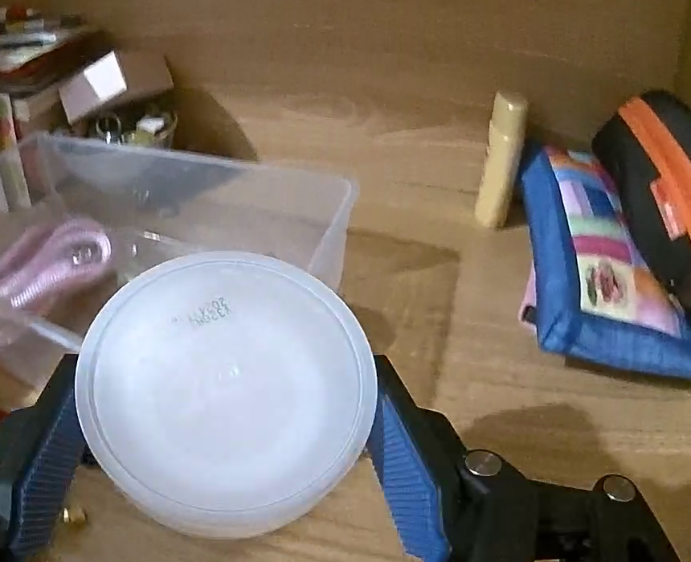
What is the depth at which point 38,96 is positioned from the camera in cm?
32.5

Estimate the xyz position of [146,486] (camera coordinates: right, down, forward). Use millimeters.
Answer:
(-35, 39, 82)

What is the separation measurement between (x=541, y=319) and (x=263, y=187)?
178 millimetres

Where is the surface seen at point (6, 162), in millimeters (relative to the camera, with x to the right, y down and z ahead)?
(-240, -84, 288)

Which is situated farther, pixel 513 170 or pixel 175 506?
pixel 513 170

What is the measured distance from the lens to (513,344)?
11.39 inches

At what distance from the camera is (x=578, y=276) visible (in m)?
0.24

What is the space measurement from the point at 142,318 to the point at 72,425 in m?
0.03

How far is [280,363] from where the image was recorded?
10.0cm

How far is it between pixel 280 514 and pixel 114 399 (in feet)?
0.13

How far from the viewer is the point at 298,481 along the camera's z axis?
88mm

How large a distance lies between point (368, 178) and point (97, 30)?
11.01 inches

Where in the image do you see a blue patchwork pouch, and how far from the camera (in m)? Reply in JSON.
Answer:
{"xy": [608, 271], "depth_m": 0.246}

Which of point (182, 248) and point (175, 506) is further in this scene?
point (182, 248)

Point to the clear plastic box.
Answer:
(150, 223)

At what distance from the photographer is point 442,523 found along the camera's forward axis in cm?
7.1

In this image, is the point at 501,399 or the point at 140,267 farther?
the point at 140,267

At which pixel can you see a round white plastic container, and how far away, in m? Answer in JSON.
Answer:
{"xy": [226, 391], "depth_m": 0.095}

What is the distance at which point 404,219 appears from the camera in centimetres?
38.1

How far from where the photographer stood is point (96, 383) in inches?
3.57

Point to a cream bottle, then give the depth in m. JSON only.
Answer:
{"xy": [504, 170], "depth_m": 0.338}
